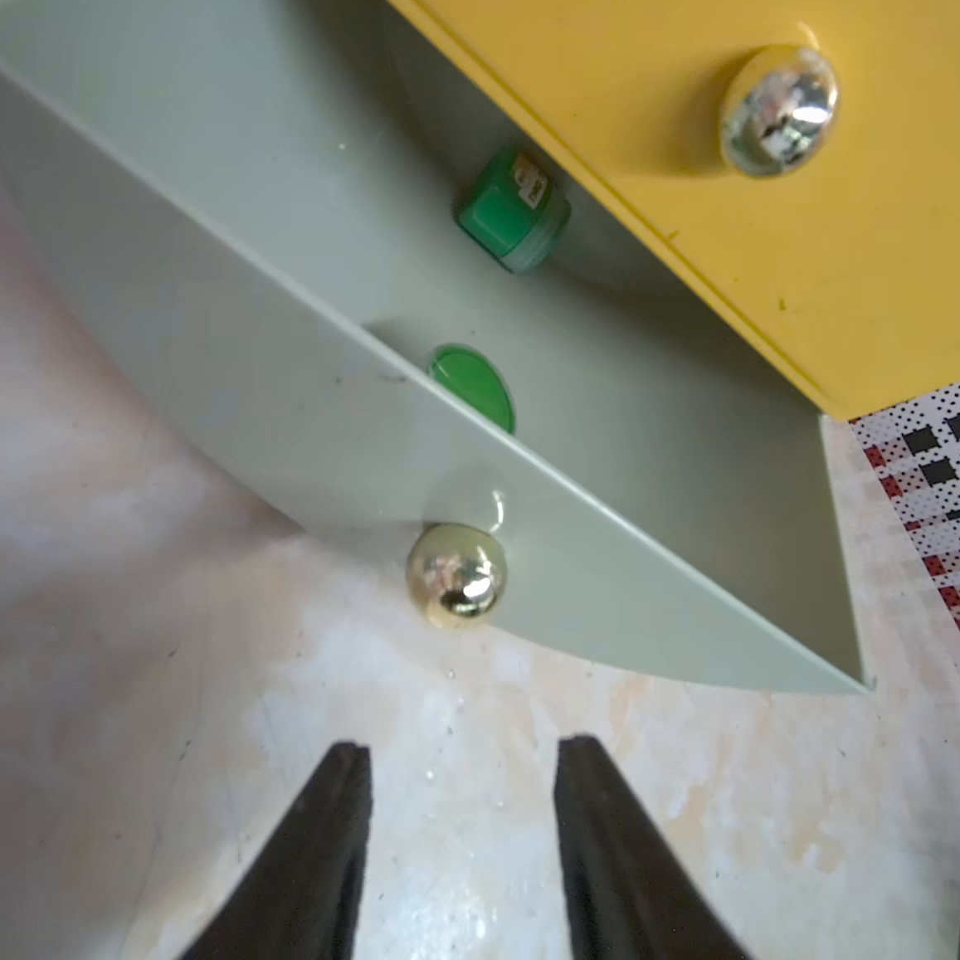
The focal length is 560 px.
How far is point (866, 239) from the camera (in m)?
0.136
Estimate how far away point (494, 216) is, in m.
0.211
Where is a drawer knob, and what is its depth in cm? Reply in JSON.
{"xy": [779, 104], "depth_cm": 10.7}
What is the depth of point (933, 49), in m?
0.105
